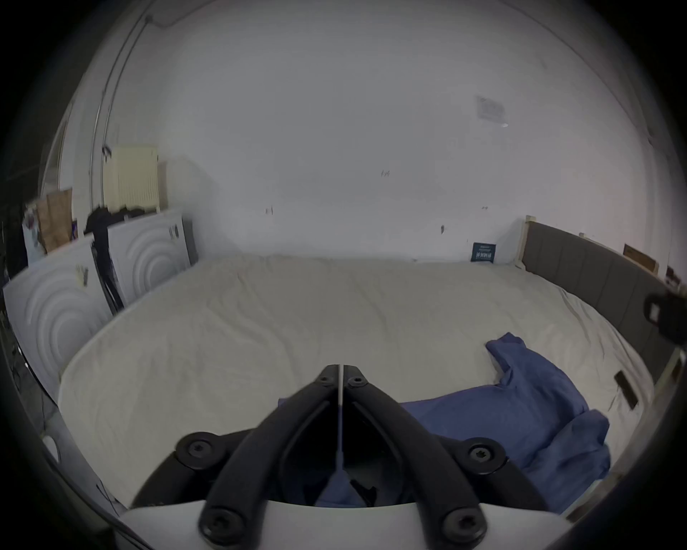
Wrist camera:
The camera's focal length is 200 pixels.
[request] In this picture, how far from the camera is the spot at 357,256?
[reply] 1133 millimetres
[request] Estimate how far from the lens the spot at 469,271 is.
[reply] 893 millimetres
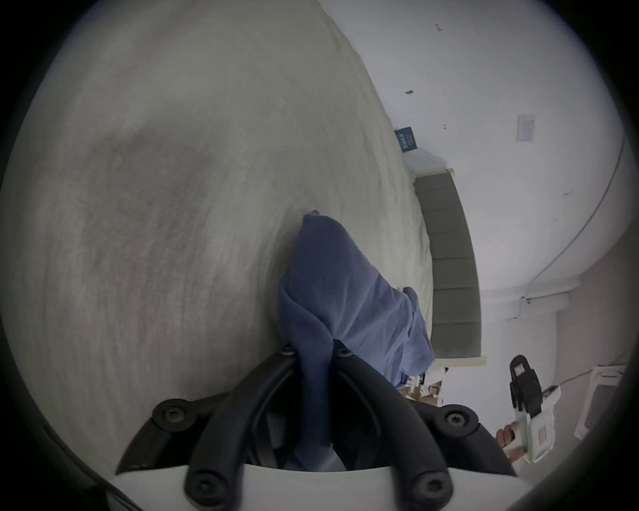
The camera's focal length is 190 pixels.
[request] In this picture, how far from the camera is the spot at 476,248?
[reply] 1878 millimetres
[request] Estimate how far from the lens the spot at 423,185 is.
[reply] 1059 millimetres
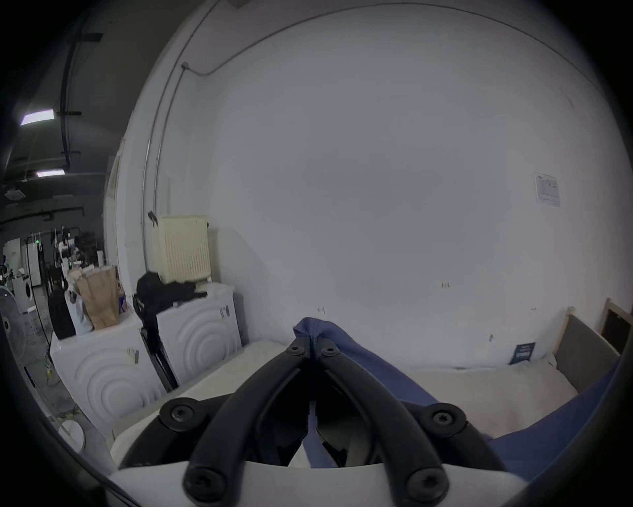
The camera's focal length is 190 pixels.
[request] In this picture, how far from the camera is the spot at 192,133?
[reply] 1401 millimetres
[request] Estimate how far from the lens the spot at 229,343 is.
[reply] 1098 millimetres
